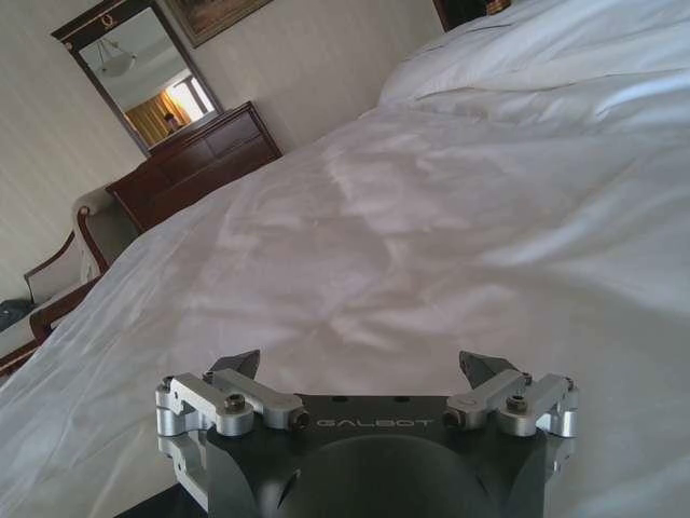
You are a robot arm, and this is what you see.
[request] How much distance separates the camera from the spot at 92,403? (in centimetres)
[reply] about 46.9 centimetres
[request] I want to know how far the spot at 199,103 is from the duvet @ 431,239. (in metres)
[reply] about 3.205 metres
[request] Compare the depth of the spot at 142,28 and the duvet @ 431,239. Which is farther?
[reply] the spot at 142,28
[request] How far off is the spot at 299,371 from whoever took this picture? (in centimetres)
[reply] about 34.8 centimetres
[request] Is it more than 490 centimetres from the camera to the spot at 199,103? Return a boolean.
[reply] false
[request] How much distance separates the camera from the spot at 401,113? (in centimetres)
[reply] about 100.0 centimetres
